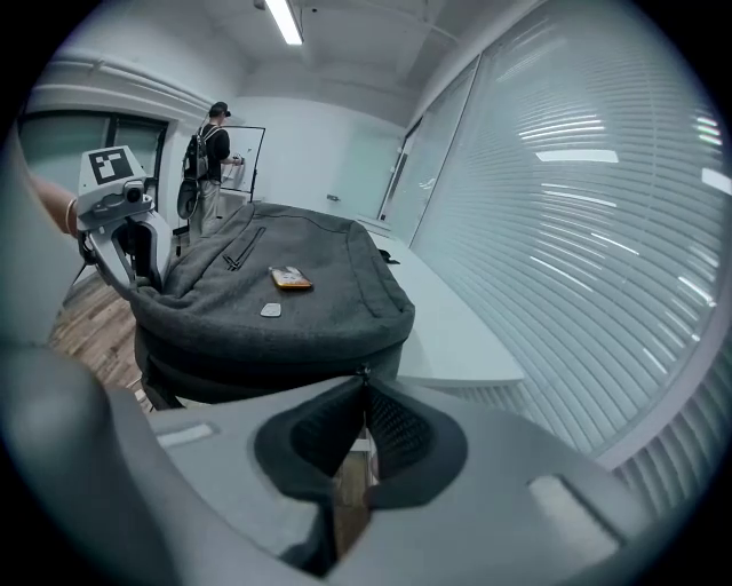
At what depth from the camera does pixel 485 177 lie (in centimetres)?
49.0

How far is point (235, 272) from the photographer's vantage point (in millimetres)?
181

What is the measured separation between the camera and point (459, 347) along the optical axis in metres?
0.269

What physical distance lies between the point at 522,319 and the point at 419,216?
0.863 meters

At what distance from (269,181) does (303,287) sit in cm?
332.7

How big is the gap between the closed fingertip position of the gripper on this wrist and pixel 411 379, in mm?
109

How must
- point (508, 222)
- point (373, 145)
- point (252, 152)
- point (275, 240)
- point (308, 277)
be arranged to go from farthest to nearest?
point (373, 145), point (252, 152), point (508, 222), point (275, 240), point (308, 277)

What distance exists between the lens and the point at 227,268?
183 mm

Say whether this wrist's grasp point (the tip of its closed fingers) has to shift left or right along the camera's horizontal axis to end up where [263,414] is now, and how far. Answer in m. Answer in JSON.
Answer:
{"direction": "left", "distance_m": 0.033}

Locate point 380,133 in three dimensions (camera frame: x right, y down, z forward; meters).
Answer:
(0.194, -2.563, 2.180)

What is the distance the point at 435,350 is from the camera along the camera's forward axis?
0.792 feet

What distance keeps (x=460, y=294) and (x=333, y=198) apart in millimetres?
2757

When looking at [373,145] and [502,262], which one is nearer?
[502,262]

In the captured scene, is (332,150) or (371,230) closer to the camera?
(371,230)

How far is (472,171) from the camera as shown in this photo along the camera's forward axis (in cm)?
56.4

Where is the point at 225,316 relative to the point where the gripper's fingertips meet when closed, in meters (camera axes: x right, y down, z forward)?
(-0.125, -0.031, 0.026)

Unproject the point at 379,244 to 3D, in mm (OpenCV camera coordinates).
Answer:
(52, -228, 795)

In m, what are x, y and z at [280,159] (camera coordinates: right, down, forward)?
(-1.453, -2.212, 2.260)

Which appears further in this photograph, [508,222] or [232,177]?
[232,177]

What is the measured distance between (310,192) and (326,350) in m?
3.153

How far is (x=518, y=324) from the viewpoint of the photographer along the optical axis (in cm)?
31.5

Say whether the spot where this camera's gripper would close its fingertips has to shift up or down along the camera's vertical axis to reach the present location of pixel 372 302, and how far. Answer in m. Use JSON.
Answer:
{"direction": "up", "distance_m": 0.040}

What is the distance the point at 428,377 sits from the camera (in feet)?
0.627

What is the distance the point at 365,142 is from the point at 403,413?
10.788ft

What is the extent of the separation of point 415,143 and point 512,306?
2006mm

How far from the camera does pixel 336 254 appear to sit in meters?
0.331

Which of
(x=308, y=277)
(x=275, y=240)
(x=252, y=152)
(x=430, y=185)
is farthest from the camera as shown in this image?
(x=252, y=152)
